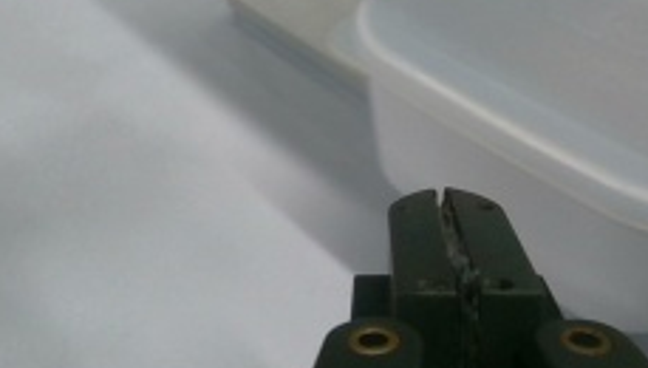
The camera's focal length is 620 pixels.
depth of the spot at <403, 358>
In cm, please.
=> 6.8
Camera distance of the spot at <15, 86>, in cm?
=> 31.1
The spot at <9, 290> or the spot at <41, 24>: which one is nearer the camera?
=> spot at <9, 290>
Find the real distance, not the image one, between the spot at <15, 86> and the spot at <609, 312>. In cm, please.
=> 28.2
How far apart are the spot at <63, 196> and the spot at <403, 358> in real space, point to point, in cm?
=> 22.0
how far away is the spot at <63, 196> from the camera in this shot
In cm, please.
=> 25.8
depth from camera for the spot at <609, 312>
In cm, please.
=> 17.1
